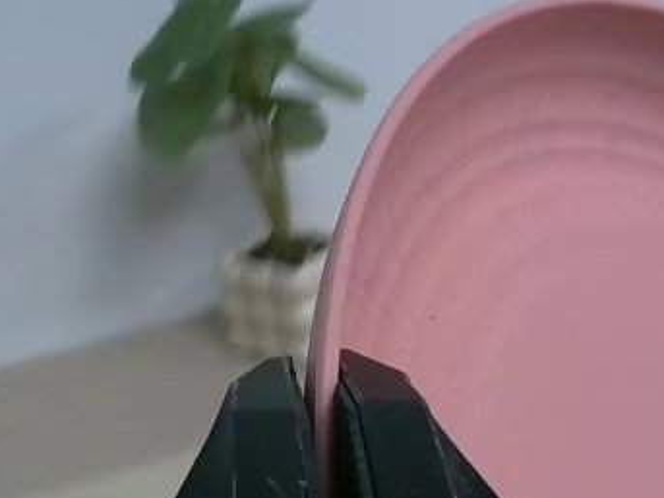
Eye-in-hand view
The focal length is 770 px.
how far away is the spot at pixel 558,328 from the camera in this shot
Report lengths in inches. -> 5.8 inches
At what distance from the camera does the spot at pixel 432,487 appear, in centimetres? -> 6.9 centimetres
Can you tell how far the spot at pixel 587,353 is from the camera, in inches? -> 5.8 inches
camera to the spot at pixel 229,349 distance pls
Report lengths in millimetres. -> 600 millimetres
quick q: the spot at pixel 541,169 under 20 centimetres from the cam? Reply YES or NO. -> YES
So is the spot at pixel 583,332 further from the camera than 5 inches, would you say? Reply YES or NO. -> YES
